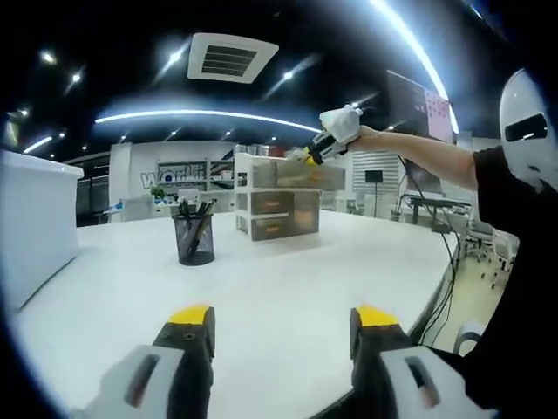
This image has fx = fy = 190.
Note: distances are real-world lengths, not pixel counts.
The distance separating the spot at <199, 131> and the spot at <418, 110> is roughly 17ft.
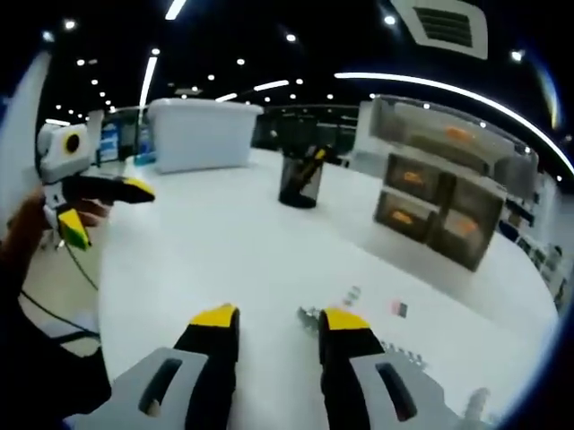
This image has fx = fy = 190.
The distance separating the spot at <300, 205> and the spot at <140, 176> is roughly 2ft.
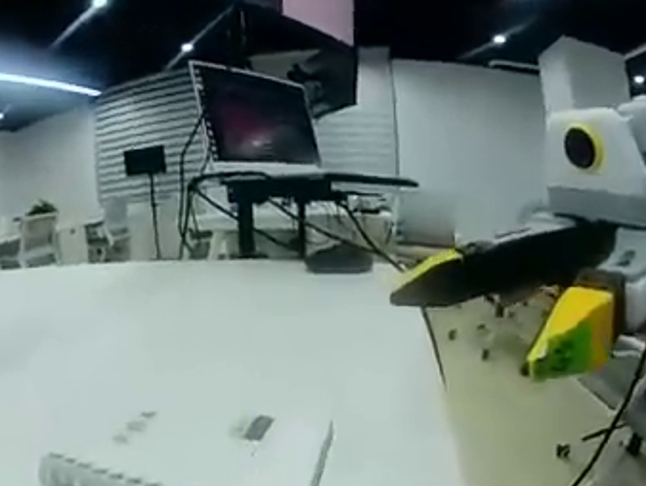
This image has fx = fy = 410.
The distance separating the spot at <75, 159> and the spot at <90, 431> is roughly 19ft.
